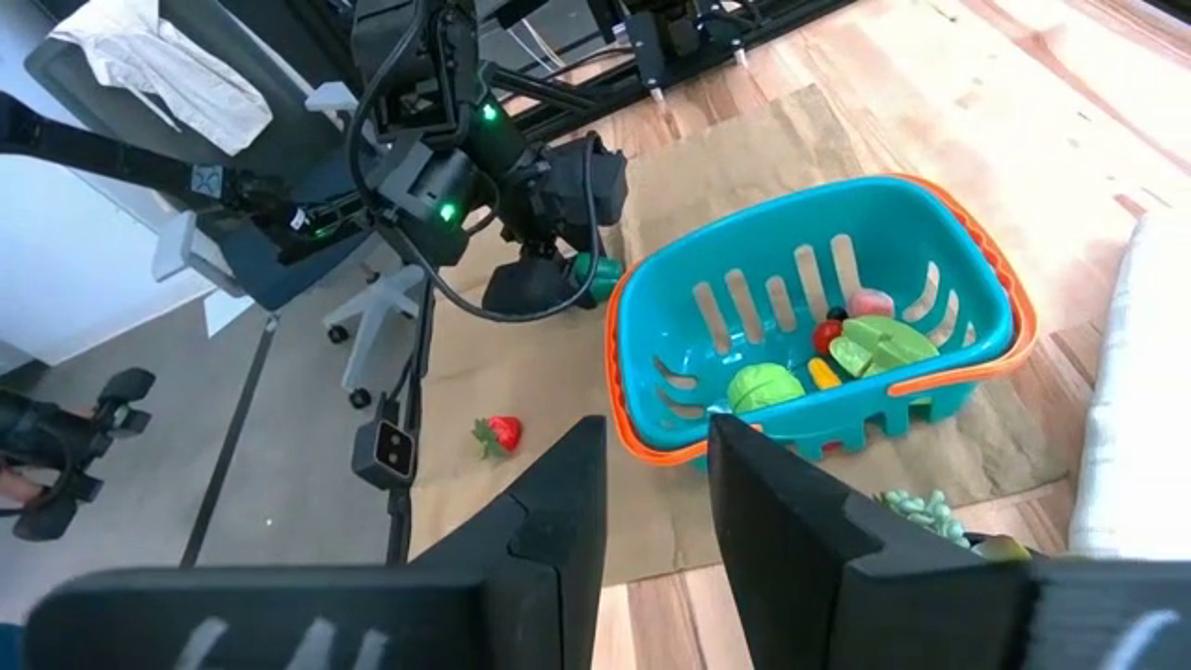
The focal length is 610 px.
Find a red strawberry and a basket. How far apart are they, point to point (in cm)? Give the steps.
Red strawberry: at (497, 428), depth ≈ 50.5 cm
Basket: at (717, 308), depth ≈ 47.4 cm
Offset across the image ≈ 20.3 cm
Depth offset = 50.5 - 47.4 = 3.1 cm
Distance = √(offset across the image² + depth offset²) = √(20.3² + 3.1²) = 20.5 cm
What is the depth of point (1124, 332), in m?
0.354
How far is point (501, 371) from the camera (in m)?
0.577
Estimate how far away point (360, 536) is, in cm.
166.1
